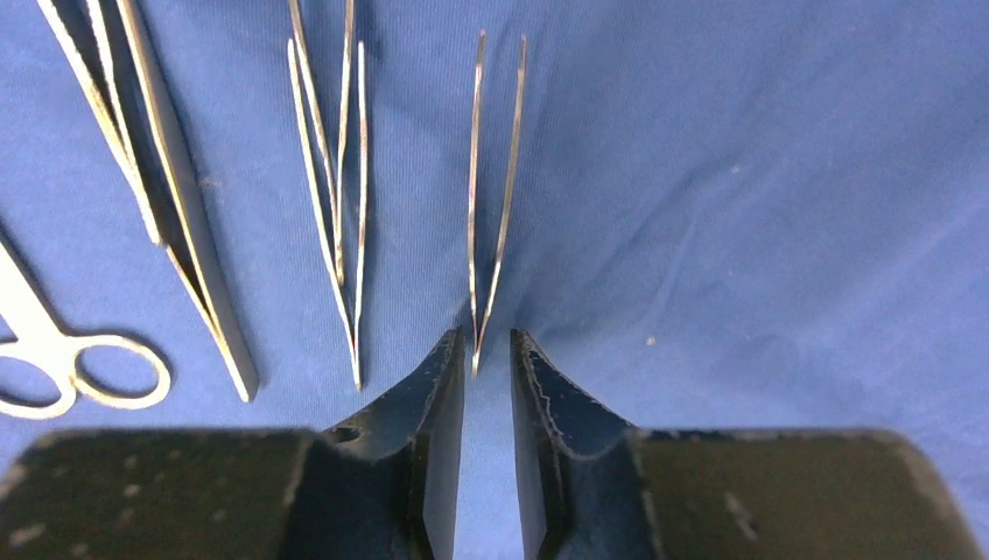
what sideways move puts the gripper in line with the thin bent-tip tweezer-like instrument at <121, 81>?
left by 75 mm
What direction, left or right, puts the gripper in line with the scissors at <46, 347>?
left
Say the depth of the scissors at <46, 347>.
137 mm
